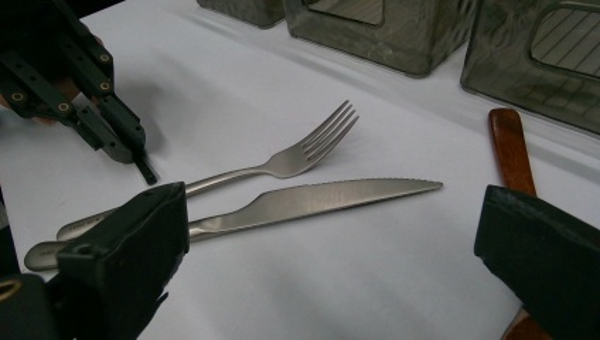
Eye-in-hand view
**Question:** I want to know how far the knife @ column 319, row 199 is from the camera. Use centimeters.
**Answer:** 16.7 centimeters

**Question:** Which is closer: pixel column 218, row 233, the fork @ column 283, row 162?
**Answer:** Pixel column 218, row 233

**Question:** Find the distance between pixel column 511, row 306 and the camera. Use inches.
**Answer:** 4.7 inches

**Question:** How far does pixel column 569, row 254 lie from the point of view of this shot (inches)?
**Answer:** 2.4 inches

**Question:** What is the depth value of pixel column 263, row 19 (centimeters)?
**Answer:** 31.6 centimeters

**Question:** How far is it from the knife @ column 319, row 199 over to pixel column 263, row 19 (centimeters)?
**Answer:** 23.2 centimeters

